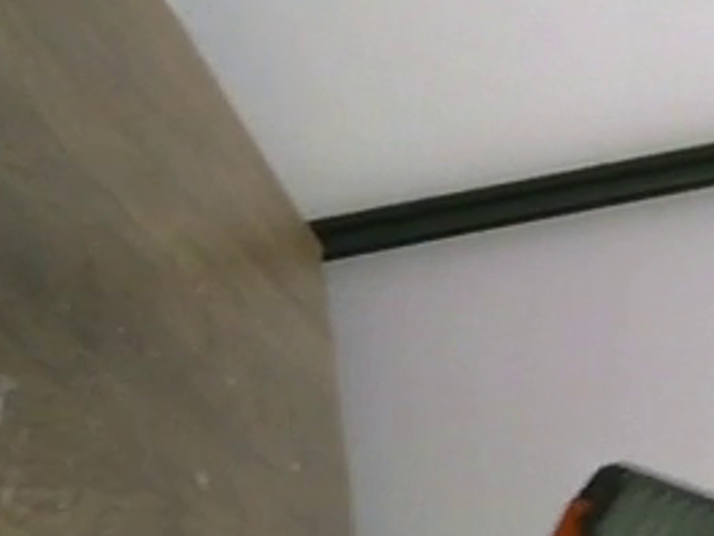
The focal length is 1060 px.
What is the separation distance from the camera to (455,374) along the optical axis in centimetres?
87.9

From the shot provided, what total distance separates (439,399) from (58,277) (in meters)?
0.514

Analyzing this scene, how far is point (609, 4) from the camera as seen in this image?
715 mm

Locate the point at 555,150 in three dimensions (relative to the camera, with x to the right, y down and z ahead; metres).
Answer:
(0.166, -0.097, 0.872)

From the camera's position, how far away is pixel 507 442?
0.845m

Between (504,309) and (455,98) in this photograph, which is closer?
(455,98)

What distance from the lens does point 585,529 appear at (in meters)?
0.180

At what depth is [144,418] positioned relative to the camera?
17.70 inches

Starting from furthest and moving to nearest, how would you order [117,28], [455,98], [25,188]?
[455,98]
[117,28]
[25,188]

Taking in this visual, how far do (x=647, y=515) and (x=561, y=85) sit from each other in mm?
644

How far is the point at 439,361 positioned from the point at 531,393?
0.083m

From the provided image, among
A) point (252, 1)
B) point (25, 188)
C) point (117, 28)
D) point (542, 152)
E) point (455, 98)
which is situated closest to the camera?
point (25, 188)

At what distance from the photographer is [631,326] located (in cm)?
86.4

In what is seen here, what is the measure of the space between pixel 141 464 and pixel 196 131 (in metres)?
0.241

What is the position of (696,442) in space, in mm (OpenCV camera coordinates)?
(269, 139, 812)

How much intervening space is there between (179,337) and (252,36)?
26.0 cm

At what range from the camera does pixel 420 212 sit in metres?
0.923

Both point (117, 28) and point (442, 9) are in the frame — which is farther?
point (442, 9)

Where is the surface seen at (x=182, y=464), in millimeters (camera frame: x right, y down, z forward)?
(-76, 88, 481)

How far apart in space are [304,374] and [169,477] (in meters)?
0.291

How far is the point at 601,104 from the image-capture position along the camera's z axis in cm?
81.8

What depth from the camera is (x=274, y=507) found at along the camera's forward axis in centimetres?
60.4

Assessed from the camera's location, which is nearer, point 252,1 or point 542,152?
point 252,1
